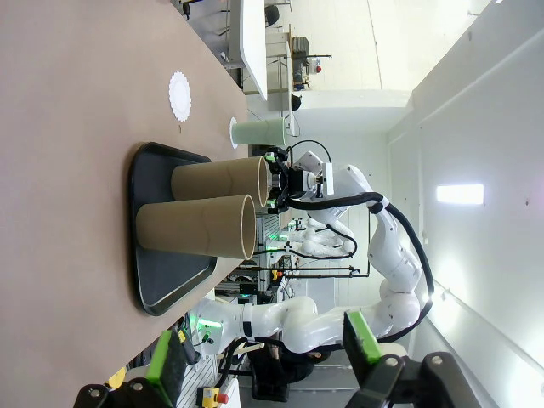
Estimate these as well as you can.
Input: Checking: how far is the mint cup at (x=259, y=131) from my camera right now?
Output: The camera is 89.1 centimeters from the mint cup at (x=259, y=131).
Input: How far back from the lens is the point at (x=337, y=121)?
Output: Maybe 426.4 centimeters.
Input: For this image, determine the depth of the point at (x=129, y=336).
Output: It's about 37.9 centimeters away.
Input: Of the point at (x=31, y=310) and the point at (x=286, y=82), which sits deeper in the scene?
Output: The point at (x=286, y=82) is further.
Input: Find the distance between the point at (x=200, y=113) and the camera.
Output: The depth is 64.6 centimeters.
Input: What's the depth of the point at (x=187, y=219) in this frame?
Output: Its depth is about 37.8 centimeters.
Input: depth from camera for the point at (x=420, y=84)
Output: 353.0 centimeters.
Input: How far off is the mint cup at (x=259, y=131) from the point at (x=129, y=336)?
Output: ~67.8 centimeters
